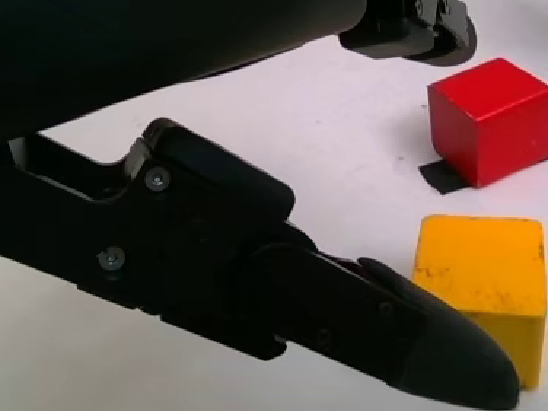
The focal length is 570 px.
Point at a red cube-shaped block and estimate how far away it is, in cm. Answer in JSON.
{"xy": [493, 108], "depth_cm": 28.1}
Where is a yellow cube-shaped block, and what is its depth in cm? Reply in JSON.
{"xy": [483, 264], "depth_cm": 20.5}
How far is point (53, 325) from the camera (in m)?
0.283
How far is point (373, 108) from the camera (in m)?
0.369
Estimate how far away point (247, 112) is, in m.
0.390
